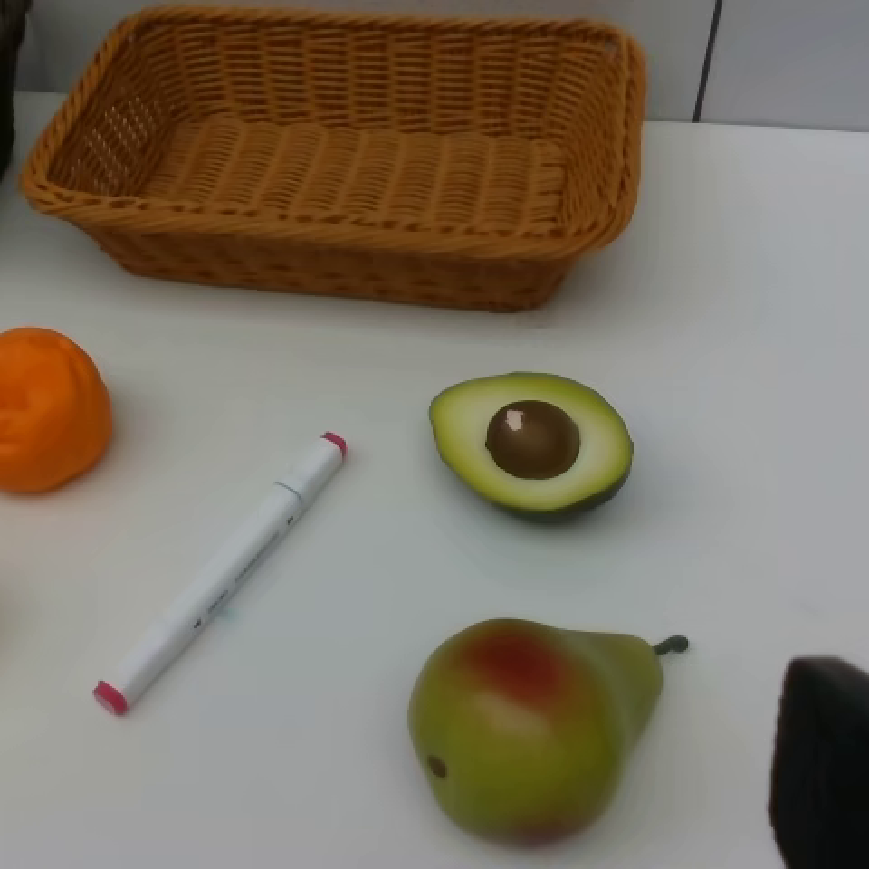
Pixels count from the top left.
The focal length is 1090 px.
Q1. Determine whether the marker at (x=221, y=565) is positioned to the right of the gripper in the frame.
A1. No.

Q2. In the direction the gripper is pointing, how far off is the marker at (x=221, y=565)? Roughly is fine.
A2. 29 cm.

